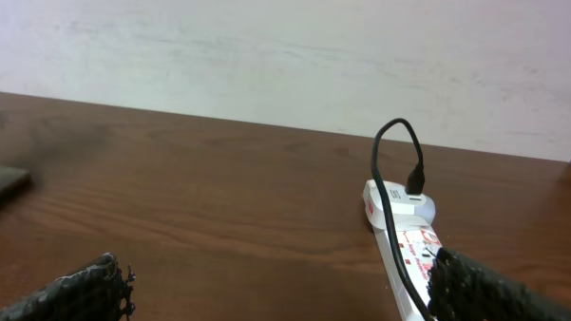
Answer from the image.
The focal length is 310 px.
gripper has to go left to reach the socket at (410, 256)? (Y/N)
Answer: N
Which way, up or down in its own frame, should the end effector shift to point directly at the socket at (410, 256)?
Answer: down
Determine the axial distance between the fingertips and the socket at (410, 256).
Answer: about 16.0 centimeters
